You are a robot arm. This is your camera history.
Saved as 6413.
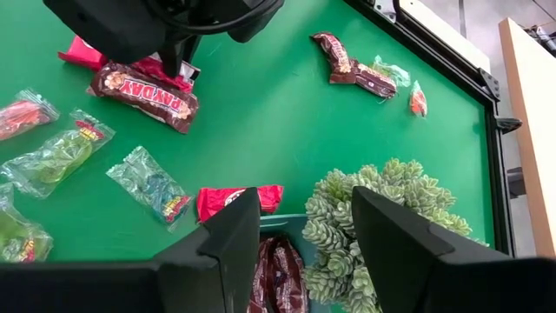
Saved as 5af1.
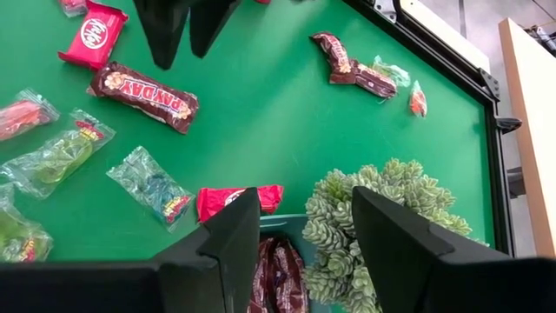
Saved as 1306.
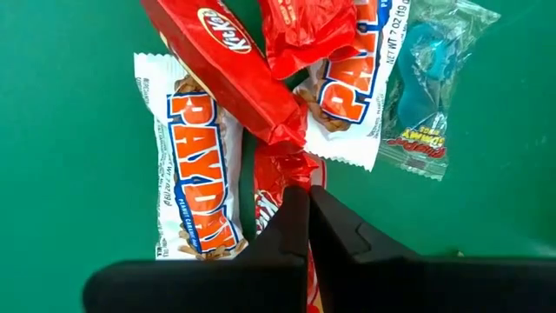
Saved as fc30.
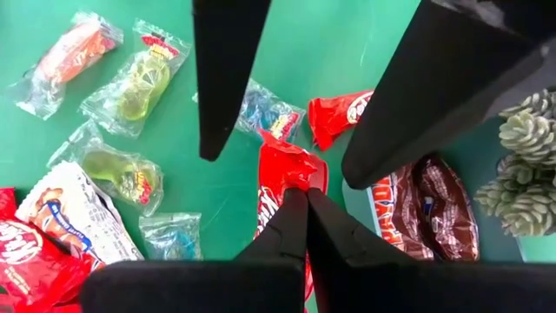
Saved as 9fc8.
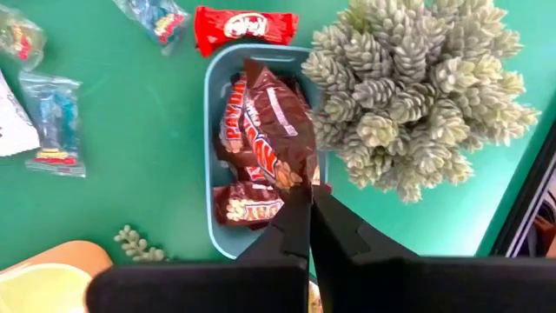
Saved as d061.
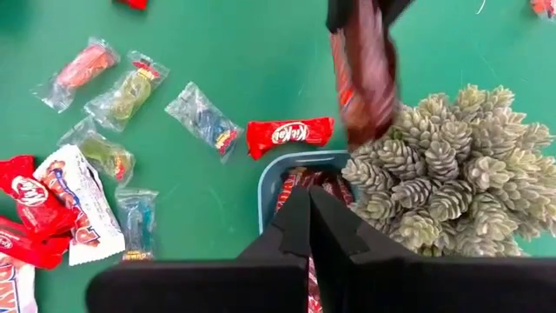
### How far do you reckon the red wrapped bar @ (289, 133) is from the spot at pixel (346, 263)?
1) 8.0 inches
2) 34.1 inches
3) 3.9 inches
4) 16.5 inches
1

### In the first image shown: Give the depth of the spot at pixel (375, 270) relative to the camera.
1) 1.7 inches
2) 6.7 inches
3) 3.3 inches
3

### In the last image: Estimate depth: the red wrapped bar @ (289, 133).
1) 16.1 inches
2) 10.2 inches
2

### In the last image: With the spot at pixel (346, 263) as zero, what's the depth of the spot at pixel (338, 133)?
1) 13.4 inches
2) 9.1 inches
2

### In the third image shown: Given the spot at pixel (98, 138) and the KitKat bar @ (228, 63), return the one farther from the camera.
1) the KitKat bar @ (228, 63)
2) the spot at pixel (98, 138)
2

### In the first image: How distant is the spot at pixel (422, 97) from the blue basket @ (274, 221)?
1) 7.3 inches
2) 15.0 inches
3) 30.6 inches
2

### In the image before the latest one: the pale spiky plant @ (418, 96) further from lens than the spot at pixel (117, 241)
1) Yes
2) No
2

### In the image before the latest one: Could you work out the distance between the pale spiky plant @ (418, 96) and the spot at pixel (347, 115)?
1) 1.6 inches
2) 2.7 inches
1

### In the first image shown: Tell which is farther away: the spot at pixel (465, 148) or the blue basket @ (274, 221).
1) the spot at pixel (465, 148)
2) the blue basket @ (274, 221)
1

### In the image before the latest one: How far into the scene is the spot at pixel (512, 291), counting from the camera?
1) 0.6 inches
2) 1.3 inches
2

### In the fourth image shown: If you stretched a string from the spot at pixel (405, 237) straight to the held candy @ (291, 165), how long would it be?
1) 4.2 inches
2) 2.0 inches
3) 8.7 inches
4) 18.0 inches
1

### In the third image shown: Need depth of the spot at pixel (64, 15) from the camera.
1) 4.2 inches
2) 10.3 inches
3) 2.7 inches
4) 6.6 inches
1

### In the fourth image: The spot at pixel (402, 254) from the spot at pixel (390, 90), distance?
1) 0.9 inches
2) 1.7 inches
2

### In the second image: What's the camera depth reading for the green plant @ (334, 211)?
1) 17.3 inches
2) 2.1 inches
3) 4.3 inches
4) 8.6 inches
4

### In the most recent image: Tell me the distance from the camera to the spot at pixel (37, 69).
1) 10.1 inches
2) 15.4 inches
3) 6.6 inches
1

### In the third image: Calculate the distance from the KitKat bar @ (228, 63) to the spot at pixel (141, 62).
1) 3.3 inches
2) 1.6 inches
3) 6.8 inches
2

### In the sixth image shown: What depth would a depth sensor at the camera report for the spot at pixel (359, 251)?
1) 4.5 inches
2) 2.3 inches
2

